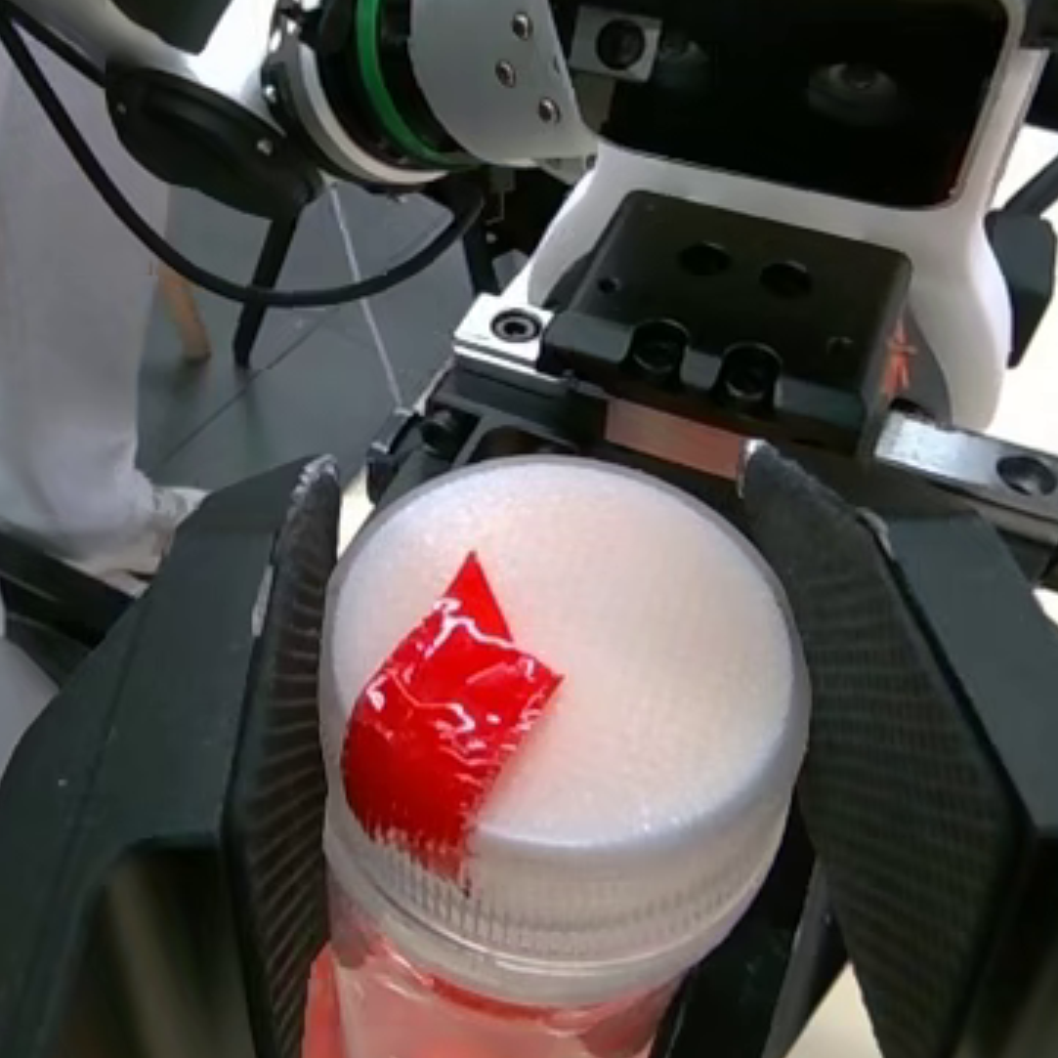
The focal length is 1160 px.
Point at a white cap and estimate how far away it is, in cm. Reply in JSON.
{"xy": [625, 833], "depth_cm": 7.6}
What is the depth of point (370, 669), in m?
0.085
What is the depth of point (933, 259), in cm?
13.4
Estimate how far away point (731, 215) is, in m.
0.137
